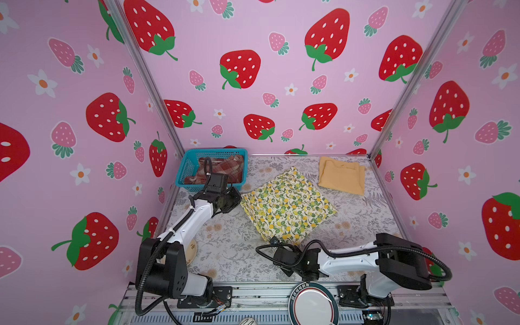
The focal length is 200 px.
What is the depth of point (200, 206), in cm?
57.6
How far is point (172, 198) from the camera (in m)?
1.10
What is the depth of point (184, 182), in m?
1.03
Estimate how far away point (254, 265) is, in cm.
83.4
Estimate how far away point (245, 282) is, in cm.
79.9
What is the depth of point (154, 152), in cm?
95.4
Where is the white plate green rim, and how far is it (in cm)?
(310, 297), 74.7 cm
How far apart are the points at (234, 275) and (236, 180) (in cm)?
47.5
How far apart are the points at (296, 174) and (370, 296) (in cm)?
66.2
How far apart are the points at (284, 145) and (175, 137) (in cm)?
63.7
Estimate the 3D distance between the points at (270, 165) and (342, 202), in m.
0.46
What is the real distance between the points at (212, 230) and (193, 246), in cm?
10.5
